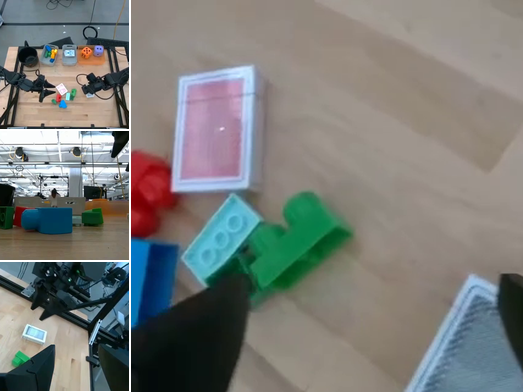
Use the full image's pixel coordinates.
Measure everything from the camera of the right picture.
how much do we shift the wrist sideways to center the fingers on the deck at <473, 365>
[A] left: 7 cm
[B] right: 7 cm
B
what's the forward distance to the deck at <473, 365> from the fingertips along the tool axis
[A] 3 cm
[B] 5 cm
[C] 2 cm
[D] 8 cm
D
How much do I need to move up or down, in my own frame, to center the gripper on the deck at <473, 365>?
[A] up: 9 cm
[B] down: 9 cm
B
